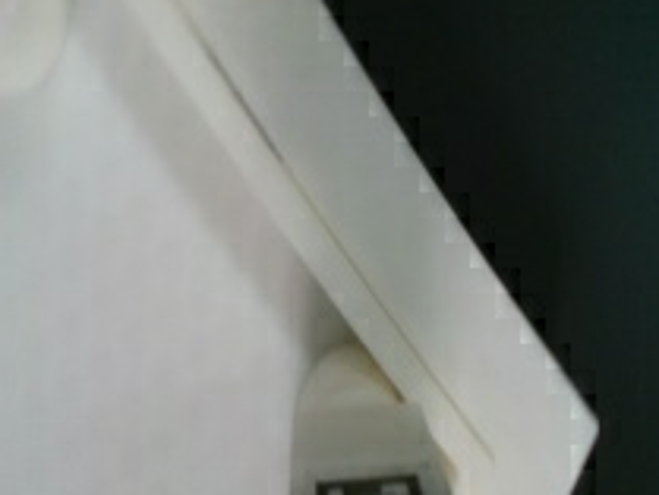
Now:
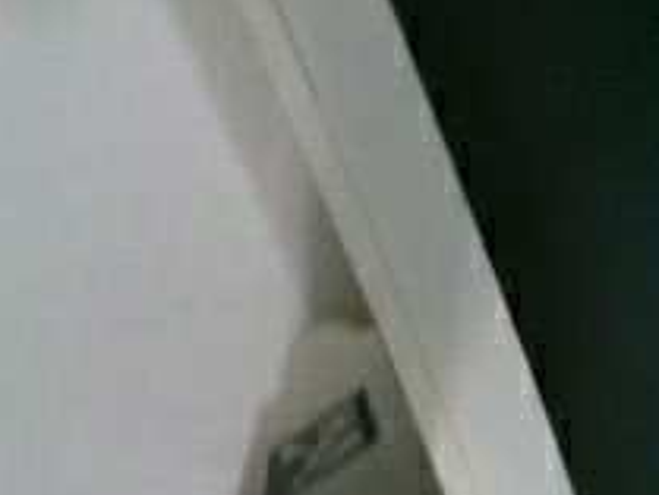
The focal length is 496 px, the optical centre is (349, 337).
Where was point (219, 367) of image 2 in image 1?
[239, 446]
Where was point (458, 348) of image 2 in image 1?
[444, 328]
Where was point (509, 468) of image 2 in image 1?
[508, 407]
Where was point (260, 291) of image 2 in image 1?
[263, 361]
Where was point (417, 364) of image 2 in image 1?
[410, 361]
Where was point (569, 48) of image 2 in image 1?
out of view
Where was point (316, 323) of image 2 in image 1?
[318, 361]
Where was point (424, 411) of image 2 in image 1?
[423, 399]
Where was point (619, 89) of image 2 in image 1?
out of view
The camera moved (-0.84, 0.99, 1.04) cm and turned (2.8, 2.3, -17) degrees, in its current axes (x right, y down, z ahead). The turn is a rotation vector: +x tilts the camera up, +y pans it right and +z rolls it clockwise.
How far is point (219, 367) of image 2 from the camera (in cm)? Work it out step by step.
In image 1: (239, 446)
Lens distortion: small, but non-square pixels can throw off triangulation
Depth by eye ≈ 14.2 cm
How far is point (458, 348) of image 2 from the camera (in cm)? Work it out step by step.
In image 1: (444, 328)
Lens distortion: small
Without the rotation = (444, 328) rotated by (-2.8, -2.3, 17) degrees = (419, 377)
Shift in x = 419 − 458 = -39 px
Pixels from centre = 419 − 349 = 70 px
Depth = (focal length × move right − pixels from centre × move ahead) ÷ shift = (496 × (-0.84) − 70 × 1.04) ÷ (-39) = (-416.64 − 72.8) ÷ (-39) = -489.44 ÷ (-39) = 12.5 cm
